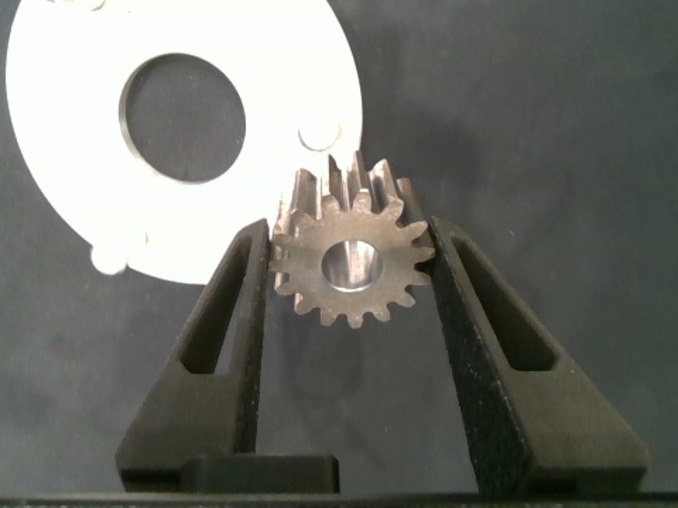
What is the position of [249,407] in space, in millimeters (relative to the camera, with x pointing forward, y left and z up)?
(77, 15, -26)

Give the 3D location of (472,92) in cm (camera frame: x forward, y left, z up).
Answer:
(17.7, -5.0, 6.1)

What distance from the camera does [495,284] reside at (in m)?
0.098

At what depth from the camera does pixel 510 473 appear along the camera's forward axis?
0.071 meters

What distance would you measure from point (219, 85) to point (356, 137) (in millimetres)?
56

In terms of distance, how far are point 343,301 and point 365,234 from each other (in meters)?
0.020

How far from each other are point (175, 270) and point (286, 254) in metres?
0.106

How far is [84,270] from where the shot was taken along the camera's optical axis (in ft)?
0.675

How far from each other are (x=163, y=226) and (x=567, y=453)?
0.556 ft

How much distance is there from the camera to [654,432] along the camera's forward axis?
24.4 cm

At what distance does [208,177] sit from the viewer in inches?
7.37

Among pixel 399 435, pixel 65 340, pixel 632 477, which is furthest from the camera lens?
pixel 399 435

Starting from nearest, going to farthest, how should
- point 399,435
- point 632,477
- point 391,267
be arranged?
point 632,477
point 391,267
point 399,435

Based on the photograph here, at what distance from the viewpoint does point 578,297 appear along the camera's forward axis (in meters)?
0.212

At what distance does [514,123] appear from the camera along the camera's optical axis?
181mm

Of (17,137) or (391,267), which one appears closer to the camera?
(391,267)

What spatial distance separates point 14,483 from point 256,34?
29.2 centimetres

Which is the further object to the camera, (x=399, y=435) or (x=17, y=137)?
(x=399, y=435)

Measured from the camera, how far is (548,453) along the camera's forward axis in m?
0.066

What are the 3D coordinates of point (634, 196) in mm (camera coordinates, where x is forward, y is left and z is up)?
(194, -119, 23)

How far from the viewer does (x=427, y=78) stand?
0.174m

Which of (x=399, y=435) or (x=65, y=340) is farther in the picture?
(x=399, y=435)
